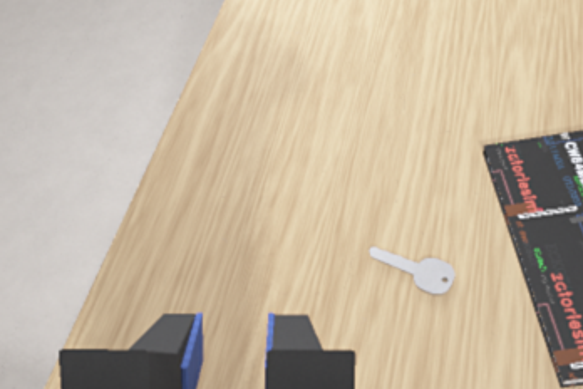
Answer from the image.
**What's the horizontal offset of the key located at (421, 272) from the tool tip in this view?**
Right by 3.6 inches

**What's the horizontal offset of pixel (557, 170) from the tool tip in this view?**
Right by 7.4 inches

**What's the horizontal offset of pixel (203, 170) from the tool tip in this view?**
Left by 2.2 inches

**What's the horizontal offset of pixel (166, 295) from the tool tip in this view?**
Left by 2.8 inches

